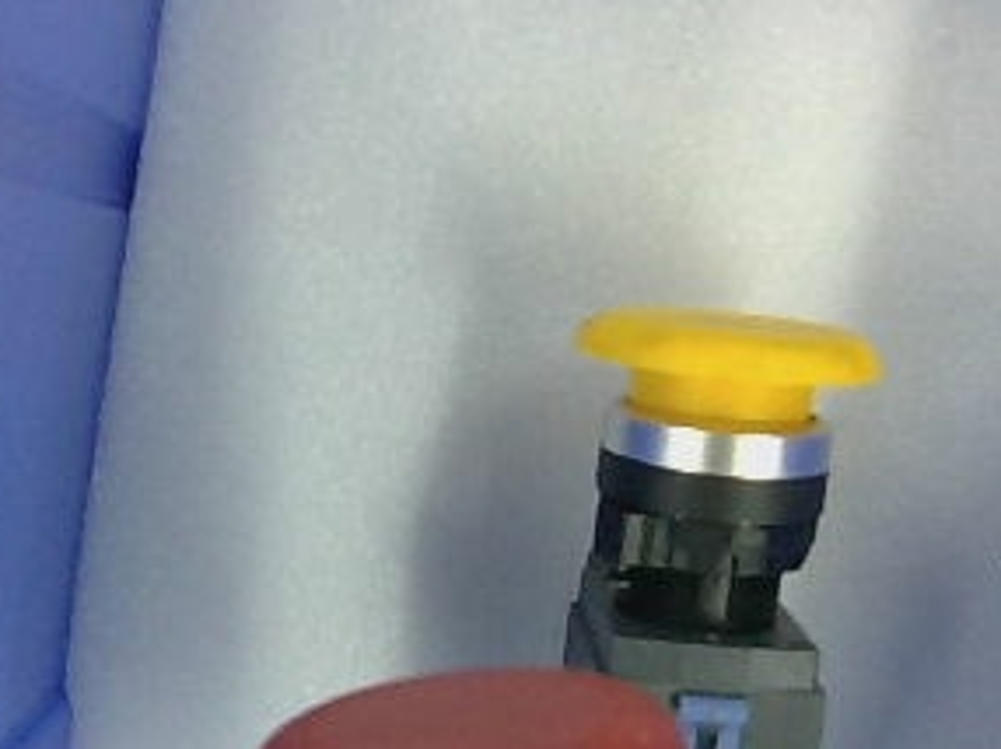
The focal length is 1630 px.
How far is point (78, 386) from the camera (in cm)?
21.9
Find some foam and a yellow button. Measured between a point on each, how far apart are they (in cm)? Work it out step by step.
Foam: pixel (502, 82), depth ~ 23.0 cm
Yellow button: pixel (740, 372), depth ~ 19.5 cm
Gap across the image ~ 5.1 cm
Depth gap = 23.0 - 19.5 = 3.5 cm
Total distance = sqrt(gap across the image**2 + depth gap**2) = sqrt(5.1**2 + 3.5**2) = 6.2 cm
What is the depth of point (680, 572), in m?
0.202
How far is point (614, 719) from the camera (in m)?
0.157
